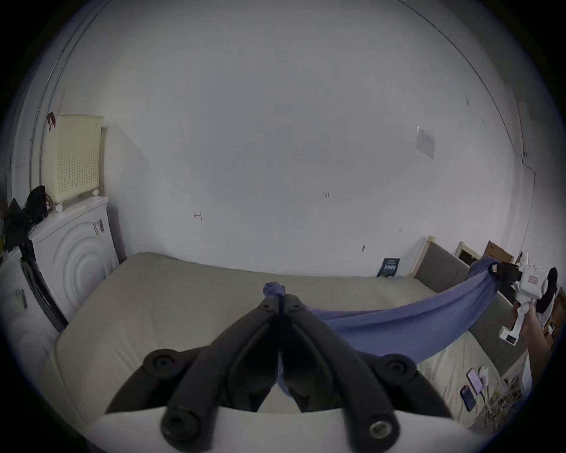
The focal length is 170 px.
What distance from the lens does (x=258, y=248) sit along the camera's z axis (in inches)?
35.35

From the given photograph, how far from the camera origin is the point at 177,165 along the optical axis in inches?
27.69

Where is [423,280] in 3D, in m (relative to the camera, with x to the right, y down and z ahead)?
(1.053, 0.400, 0.922)

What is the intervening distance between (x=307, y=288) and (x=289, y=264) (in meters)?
0.180

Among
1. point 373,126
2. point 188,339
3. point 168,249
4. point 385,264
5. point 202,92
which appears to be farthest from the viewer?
point 385,264

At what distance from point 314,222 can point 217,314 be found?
0.637m

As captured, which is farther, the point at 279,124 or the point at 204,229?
the point at 204,229

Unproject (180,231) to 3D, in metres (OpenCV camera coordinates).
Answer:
(-0.576, 0.023, 0.826)

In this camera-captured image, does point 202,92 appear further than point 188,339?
Yes

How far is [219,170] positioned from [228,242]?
1.246ft

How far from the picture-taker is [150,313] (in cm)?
45.2

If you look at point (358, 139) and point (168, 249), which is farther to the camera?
point (168, 249)

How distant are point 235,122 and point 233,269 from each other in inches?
30.05

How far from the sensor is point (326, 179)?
0.799 metres

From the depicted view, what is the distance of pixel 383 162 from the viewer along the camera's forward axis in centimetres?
78.4

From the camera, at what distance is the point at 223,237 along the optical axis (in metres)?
0.858

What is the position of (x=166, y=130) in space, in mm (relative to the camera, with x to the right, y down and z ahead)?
(-598, -496, 623)

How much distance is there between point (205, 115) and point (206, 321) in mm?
898

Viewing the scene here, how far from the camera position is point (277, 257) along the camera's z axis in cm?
92.5

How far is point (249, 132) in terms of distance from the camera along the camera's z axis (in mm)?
688

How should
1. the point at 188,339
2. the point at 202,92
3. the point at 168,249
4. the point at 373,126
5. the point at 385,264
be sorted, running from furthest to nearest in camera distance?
the point at 385,264 > the point at 168,249 > the point at 373,126 > the point at 202,92 > the point at 188,339

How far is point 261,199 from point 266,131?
1.082 feet

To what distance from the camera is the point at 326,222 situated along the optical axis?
0.882 meters
